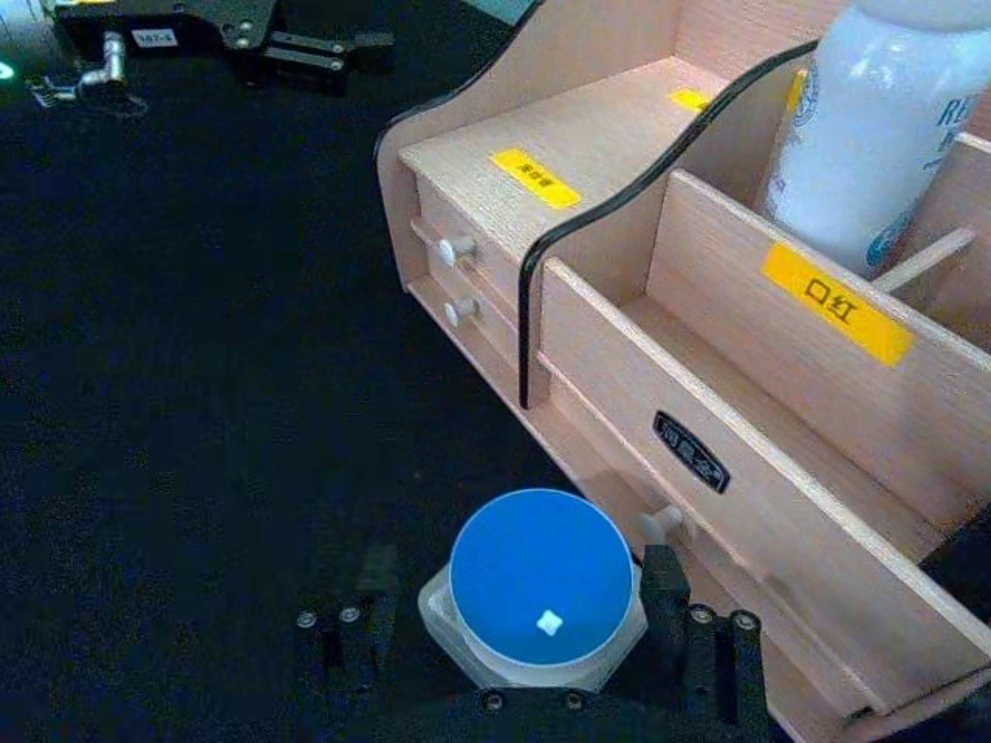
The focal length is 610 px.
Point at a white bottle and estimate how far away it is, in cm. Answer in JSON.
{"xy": [900, 73], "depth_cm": 15.6}
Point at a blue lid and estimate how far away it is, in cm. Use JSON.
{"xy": [542, 565], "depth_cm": 17.7}
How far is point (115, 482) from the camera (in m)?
0.262
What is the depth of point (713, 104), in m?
0.217
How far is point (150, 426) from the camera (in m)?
0.281
